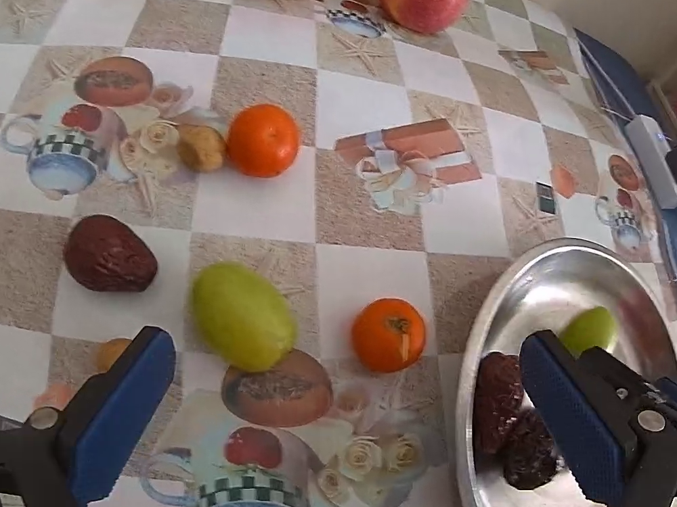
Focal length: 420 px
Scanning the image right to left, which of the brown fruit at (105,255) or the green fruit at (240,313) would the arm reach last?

The brown fruit.

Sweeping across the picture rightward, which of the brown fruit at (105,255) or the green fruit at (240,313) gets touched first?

The brown fruit.

